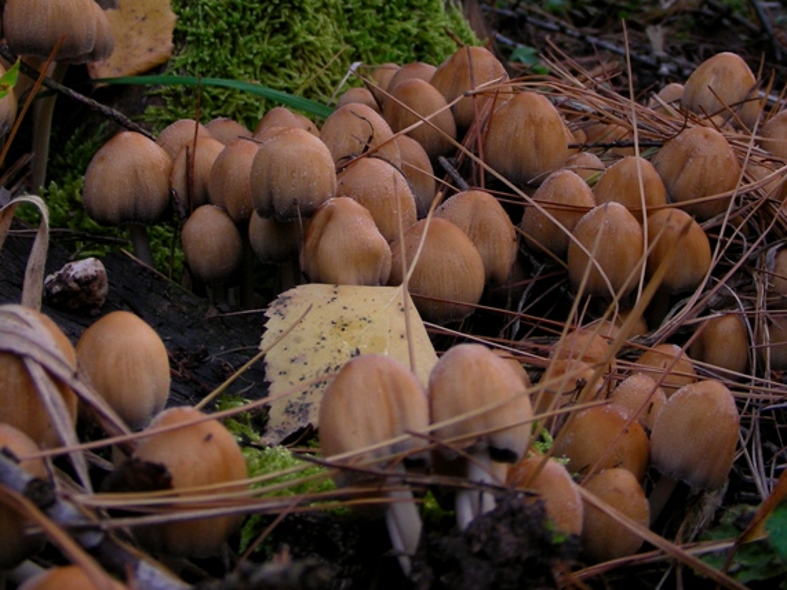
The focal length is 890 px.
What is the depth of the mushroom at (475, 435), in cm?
15.3
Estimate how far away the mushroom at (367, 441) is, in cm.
15.2
